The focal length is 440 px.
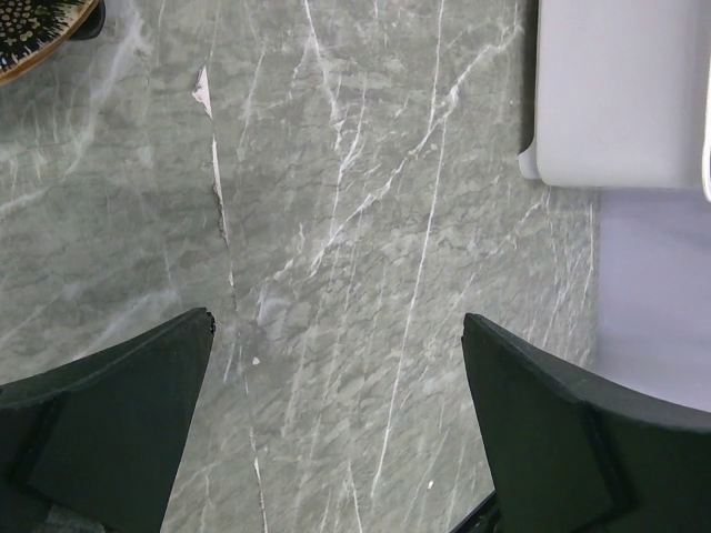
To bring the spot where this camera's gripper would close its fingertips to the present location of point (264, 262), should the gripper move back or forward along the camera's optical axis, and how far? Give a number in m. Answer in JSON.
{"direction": "forward", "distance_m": 0.125}

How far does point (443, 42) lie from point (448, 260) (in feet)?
0.620

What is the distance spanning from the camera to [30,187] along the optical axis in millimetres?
191

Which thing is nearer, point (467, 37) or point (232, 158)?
point (232, 158)

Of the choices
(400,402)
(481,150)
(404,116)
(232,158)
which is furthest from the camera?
(481,150)

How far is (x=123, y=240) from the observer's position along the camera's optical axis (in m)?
0.219

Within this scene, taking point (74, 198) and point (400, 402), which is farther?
point (400, 402)

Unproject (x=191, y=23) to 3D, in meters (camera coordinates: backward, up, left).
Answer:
(-0.230, 0.131, 0.087)

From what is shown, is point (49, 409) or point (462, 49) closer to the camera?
point (49, 409)

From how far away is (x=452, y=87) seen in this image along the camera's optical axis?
383 mm

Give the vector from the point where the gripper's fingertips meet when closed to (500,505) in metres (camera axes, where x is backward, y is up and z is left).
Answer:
(0.039, -0.043, -0.043)

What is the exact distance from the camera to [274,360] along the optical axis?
0.937 ft

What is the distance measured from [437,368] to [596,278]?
39.7cm

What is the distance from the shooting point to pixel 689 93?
340 millimetres

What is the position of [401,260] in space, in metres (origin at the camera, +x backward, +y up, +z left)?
(-0.359, 0.007, -0.039)

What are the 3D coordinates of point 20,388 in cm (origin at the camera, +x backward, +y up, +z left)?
(-8.0, -2.2, 6.2)

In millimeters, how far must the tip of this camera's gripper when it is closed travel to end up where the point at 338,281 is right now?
166

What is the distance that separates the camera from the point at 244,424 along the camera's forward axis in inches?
10.84

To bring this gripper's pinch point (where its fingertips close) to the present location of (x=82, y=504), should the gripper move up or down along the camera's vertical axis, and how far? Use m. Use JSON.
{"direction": "down", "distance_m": 0.026}

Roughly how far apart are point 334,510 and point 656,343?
23.46 inches

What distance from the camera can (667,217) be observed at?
2.033 ft

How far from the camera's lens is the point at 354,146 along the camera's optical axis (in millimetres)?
314

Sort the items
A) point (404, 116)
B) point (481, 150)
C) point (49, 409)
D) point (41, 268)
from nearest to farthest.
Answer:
point (49, 409), point (41, 268), point (404, 116), point (481, 150)

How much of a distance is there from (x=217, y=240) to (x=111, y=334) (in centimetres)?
7.4

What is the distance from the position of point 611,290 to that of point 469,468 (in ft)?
1.284

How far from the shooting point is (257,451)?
0.928ft

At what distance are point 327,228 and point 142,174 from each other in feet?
0.406
